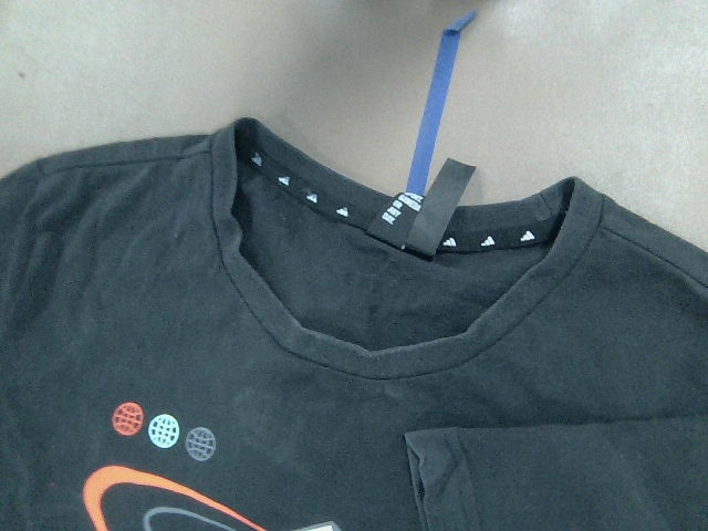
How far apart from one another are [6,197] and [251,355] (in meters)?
0.19

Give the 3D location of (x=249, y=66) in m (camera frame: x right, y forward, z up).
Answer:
(-0.064, 0.309, 0.119)

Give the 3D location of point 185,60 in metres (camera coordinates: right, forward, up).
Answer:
(-0.106, 0.319, 0.127)

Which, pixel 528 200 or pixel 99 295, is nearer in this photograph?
pixel 528 200

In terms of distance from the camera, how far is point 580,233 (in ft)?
0.80

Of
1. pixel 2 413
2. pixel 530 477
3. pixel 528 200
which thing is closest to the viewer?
pixel 530 477

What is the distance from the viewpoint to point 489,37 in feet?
0.92

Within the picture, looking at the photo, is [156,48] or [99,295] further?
[156,48]

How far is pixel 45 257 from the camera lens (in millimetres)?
310

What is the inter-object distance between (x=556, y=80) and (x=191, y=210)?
8.41 inches

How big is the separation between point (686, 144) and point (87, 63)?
0.35 m

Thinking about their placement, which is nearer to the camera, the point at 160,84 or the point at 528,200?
the point at 528,200

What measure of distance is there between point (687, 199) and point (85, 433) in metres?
0.34

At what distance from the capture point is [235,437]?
0.27 meters

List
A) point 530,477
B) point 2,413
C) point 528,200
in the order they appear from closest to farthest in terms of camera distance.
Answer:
point 530,477, point 528,200, point 2,413

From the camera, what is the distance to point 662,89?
25.8 cm

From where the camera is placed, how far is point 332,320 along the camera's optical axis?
27.2 cm

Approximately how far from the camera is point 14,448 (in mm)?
296

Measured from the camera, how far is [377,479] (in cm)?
25.6

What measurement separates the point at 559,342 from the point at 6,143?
362mm

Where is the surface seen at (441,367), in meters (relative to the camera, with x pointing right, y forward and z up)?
(0.043, 0.255, -0.052)

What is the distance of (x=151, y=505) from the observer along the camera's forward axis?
0.28 meters

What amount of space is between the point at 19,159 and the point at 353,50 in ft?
0.75
